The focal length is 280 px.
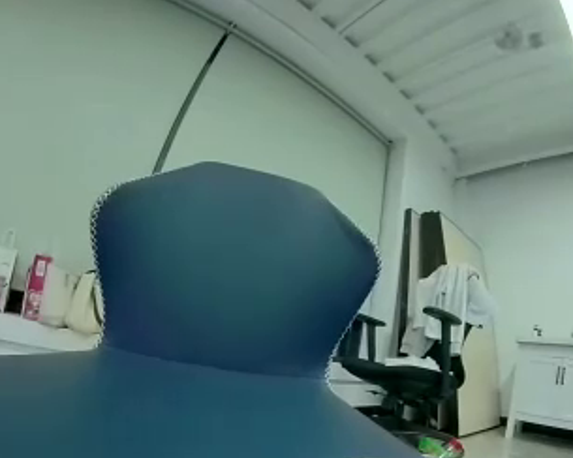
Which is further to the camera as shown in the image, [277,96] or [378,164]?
[378,164]

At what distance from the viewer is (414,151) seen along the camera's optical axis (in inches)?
105.81

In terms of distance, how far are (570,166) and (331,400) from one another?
10.979ft

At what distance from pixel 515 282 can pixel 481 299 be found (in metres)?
1.279

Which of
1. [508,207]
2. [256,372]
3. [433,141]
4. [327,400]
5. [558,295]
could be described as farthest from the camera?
[433,141]

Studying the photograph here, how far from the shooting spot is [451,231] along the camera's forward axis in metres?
2.232

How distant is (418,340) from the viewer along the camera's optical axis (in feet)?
4.893

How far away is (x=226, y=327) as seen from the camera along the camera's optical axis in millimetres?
405

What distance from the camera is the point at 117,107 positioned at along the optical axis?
1.589 metres

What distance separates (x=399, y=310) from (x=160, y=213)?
2.008m

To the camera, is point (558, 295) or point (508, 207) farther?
point (508, 207)

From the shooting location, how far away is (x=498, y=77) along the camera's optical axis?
205.8 centimetres

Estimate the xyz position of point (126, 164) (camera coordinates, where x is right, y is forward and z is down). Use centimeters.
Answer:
(-85.7, 155.5, -38.2)

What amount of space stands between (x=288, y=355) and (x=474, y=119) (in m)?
3.109

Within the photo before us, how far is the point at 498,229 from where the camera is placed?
2488 mm

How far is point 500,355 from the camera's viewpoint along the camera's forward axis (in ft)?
6.331

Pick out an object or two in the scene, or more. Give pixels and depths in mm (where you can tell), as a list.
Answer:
- office chair [401,372]: 1033 mm
- seat [98,427]

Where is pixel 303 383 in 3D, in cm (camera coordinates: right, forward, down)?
(1.8, 35.9, 21.6)
